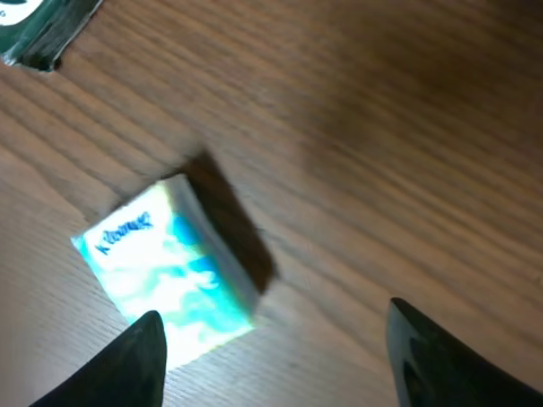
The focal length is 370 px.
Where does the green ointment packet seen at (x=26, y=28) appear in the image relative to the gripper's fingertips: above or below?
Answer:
Above.
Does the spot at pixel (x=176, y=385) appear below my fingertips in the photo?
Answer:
Yes.
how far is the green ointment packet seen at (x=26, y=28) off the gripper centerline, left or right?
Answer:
Left: 95 mm.
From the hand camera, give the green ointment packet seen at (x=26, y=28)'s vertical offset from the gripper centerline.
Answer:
Up: 74 mm.
